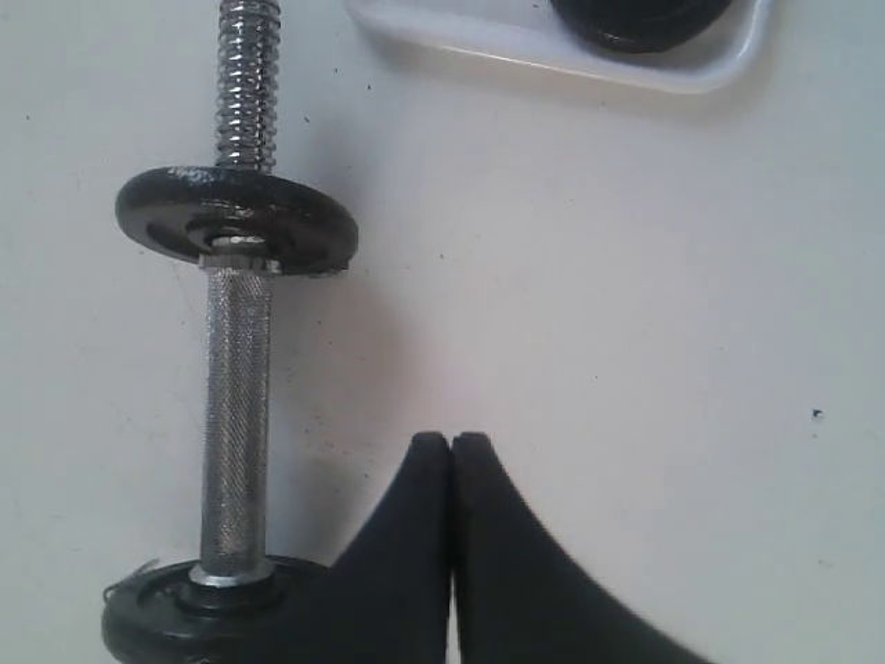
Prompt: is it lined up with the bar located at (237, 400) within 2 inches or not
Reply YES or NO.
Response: NO

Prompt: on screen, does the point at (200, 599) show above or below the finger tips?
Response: The point at (200, 599) appears below the finger tips in the image.

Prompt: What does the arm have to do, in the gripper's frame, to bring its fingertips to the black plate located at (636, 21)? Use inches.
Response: The move is 3.3 inches right, 3.2 inches up and 8.8 inches forward.

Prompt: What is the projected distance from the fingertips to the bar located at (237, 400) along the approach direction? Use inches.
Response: I'd say 5.2 inches.

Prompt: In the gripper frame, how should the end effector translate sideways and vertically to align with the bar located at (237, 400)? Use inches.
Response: To line the gripper up with the bar located at (237, 400) in its own frame, it should move 3.1 inches left and 2.2 inches down.

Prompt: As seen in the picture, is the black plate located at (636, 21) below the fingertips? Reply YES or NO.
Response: NO.

